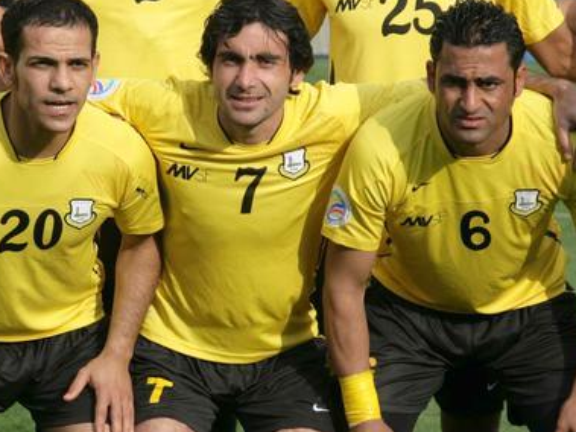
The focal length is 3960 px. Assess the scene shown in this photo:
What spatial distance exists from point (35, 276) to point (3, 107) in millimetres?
459

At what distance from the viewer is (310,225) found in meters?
10.7

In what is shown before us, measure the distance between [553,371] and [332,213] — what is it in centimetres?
79

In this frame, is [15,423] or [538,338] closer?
[538,338]

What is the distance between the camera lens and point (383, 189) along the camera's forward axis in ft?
33.4

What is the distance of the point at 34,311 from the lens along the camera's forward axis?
34.4 feet

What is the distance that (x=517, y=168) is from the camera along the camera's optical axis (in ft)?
34.0

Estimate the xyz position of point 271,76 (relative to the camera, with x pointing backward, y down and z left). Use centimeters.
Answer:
(-1016, -36, 4)

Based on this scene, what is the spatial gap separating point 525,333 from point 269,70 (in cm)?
104

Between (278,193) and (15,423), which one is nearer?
(278,193)

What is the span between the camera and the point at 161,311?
423 inches

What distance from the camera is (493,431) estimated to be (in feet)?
37.1

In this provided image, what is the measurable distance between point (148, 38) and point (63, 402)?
1.39 metres

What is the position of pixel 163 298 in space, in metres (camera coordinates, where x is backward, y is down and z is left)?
(-10.78, 0.23, 0.34)

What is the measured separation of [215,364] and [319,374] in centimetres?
29

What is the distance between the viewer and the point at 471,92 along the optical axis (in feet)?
32.4

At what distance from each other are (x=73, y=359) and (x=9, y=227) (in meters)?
0.42

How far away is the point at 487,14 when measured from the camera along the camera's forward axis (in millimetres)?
9841

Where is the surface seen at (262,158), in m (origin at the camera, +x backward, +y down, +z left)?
(-10.50, -0.15, 0.07)

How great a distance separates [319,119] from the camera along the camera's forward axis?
10.6 metres
